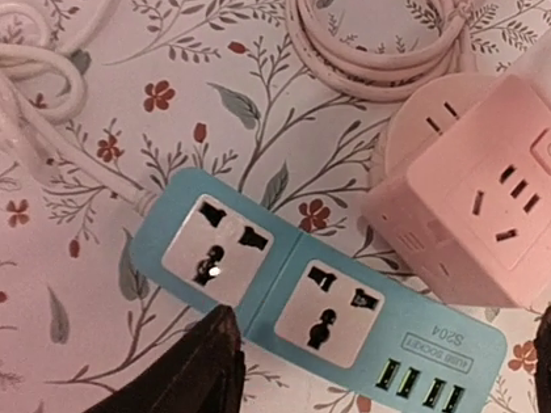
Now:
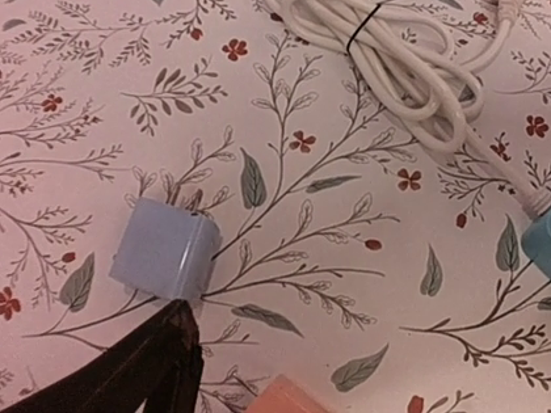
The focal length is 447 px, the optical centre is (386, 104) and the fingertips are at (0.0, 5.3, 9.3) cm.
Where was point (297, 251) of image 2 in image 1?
out of view
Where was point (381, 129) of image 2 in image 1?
out of view
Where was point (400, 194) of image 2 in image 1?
[12, 232]
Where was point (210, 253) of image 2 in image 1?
out of view
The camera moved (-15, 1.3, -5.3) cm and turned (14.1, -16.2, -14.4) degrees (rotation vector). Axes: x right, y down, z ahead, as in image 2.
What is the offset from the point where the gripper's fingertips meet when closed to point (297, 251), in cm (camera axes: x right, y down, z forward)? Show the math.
Match in image 1: out of view, so can't triangulate
Estimated depth ≈ 21.1 cm
Right of the camera ≈ -4.5 cm
Down from the camera ≈ 7.3 cm
From the fingertips = (right, down, depth) − fingertips = (-4.5, 7.3, 21.1) − (0.0, 5.3, 9.3) = (-4.5, 2.0, 11.8) cm
If I closed now, would that point be between the fingertips? no
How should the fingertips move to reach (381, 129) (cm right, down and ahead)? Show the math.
Match in image 1: out of view, so can't triangulate
Estimated depth ≈ 25.7 cm
Right of the camera = (x − centre x) × depth ÷ focal length = (381 − 386) × 25.7 ÷ 447 = -0.3 cm
Down from the camera = (y − centre y) × depth ÷ focal length = (129 − 104) × 25.7 ÷ 447 = 1.4 cm
From the fingertips = (right, down, depth) − fingertips = (-0.3, 1.4, 25.7) − (0.0, 5.3, 9.3) = (-0.3, -3.9, 16.4) cm
If I closed now, would that point be between the fingertips? no
